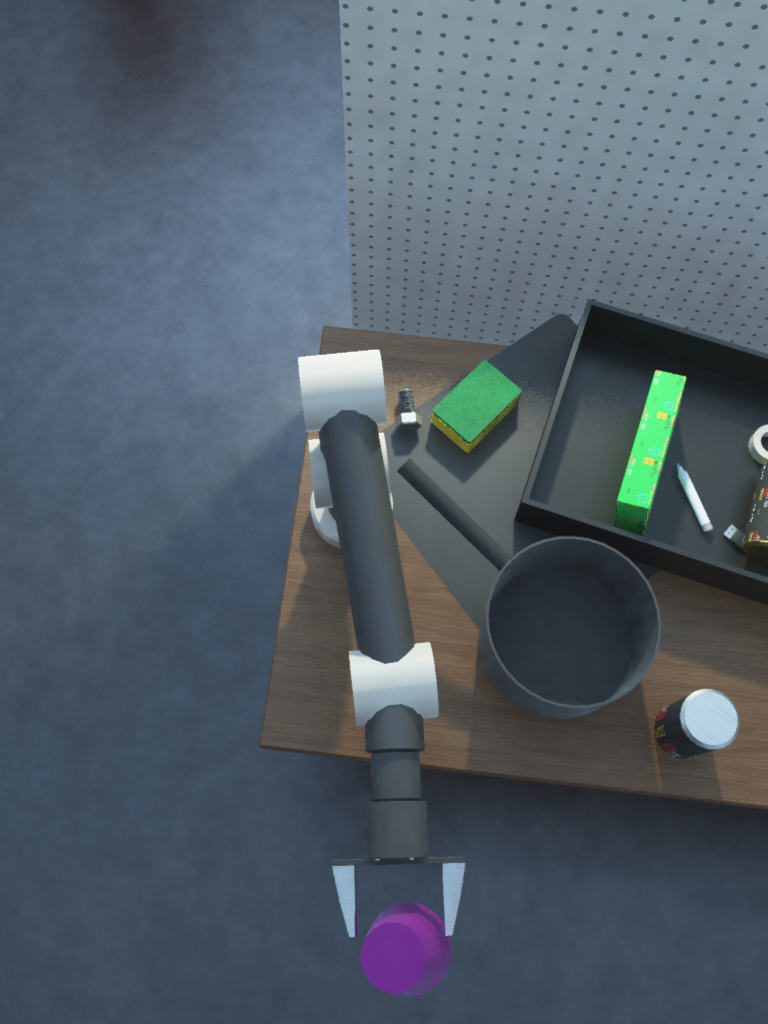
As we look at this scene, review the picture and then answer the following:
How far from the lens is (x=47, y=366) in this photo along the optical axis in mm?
2218

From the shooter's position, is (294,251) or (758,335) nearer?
(758,335)

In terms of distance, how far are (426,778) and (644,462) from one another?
3.035ft

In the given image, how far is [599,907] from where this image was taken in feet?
6.17

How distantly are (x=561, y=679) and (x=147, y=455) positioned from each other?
118.4cm

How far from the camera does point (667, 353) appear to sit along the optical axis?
1.40 metres

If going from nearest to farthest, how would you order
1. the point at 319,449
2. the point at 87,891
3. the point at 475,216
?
the point at 319,449 → the point at 475,216 → the point at 87,891

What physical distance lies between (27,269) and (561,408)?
1.43m

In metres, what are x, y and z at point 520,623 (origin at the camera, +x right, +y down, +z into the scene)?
(0.170, 0.139, 1.288)

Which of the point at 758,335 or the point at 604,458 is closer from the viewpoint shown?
the point at 604,458

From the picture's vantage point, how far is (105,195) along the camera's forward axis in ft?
7.73

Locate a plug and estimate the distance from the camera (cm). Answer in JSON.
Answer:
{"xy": [734, 536], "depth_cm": 132.1}

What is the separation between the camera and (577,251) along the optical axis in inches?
67.82

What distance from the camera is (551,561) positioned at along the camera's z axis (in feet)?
4.23

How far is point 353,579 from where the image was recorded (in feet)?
3.54

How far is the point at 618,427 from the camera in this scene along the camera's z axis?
54.13 inches

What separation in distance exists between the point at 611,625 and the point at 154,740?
1035mm

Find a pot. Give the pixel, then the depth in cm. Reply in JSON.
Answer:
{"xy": [558, 617], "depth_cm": 129.1}

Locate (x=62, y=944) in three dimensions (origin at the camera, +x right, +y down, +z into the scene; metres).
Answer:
(-0.578, 0.777, 1.854)
